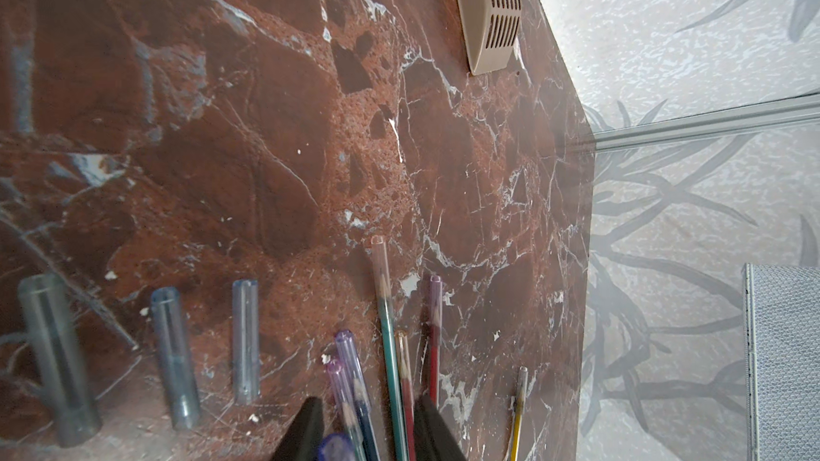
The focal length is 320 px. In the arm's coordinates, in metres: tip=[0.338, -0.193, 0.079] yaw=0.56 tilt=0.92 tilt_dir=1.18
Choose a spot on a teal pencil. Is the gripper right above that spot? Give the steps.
Teal pencil: pixel (378, 243)
Going straight down, the gripper lands at: (260, 357)
Gap right in the picture: about 0.071 m
Gap up in the picture: about 0.047 m
Picture right, in the arm's axes = (cos(yaw), sin(yaw)) = (cos(0.56), sin(0.56)) = (0.847, 0.531)
Picture up, in the arm's axes = (-sin(yaw), cos(yaw)) = (-0.531, 0.847)
Move = gap right * picture right + gap up * picture up = 0.071 * (0.847, 0.531) + 0.047 * (-0.531, 0.847) = (0.035, 0.078) m
Target = tip + move = (0.338, -0.193) + (0.035, 0.078) = (0.373, -0.115) m
Distance to move = sqrt(0.035^2 + 0.078^2) = 0.085 m
Lined up (within 0.02 m)? 0.085 >= 0.02, so no
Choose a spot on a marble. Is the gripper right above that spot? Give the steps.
Marble: pixel (187, 118)
Going straight down, the gripper lands at: (260, 357)
Gap right in the picture: about -0.029 m
Gap up in the picture: about 0.093 m
Picture right, in the arm's axes = (cos(yaw), sin(yaw)) = (cos(0.56), sin(0.56)) = (0.847, 0.531)
Picture up, in the arm's axes = (-sin(yaw), cos(yaw)) = (-0.531, 0.847)
Move = gap right * picture right + gap up * picture up = -0.029 * (0.847, 0.531) + 0.093 * (-0.531, 0.847) = (-0.074, 0.063) m
Target = tip + move = (0.338, -0.193) + (-0.074, 0.063) = (0.264, -0.130) m
Distance to move = sqrt((-0.074)^2 + 0.063^2) = 0.097 m
Lined up (within 0.02 m)? 0.097 >= 0.02, so no
